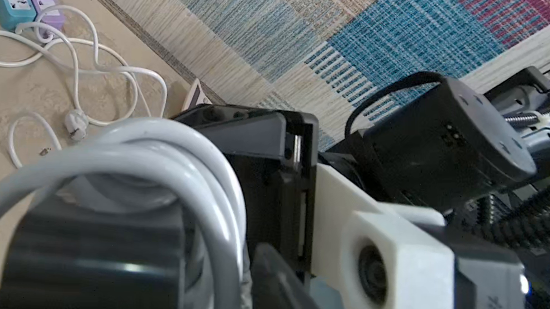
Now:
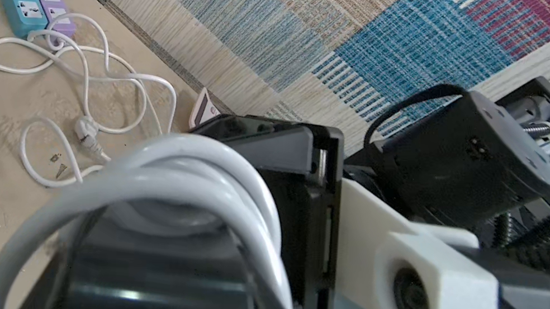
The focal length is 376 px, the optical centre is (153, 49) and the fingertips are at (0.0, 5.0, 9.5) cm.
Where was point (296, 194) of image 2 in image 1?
[272, 180]
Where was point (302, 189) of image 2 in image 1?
[276, 174]
